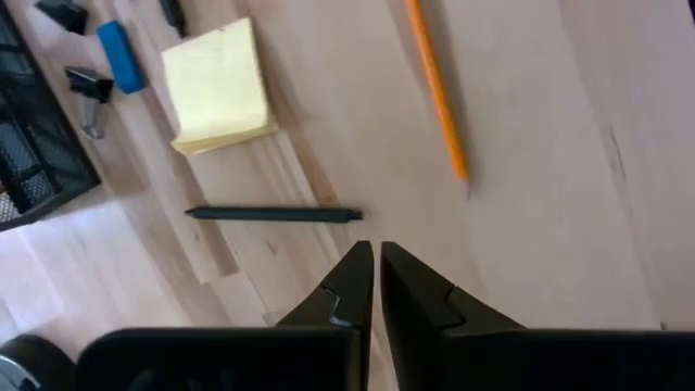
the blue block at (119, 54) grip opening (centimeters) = 2
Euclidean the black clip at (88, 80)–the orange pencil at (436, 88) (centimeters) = 26
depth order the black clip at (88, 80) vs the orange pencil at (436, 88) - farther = black clip
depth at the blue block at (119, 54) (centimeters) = 26
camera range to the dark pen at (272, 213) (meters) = 0.26
